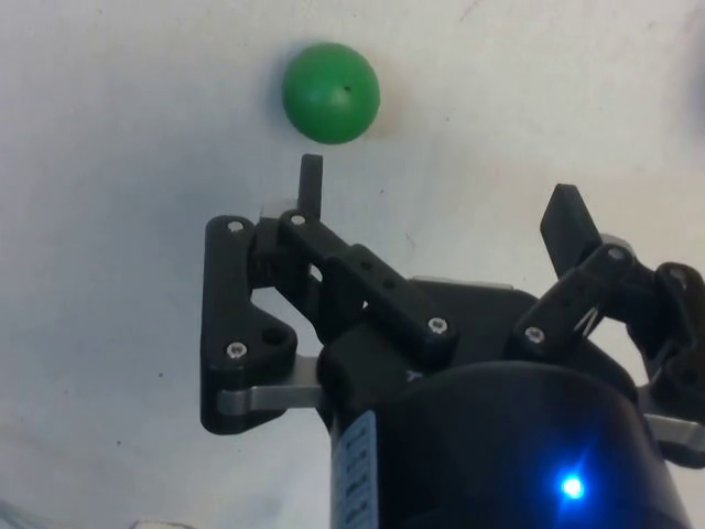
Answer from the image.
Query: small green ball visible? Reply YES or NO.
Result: YES.
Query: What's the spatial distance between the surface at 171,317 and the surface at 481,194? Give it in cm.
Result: 20.5 cm.
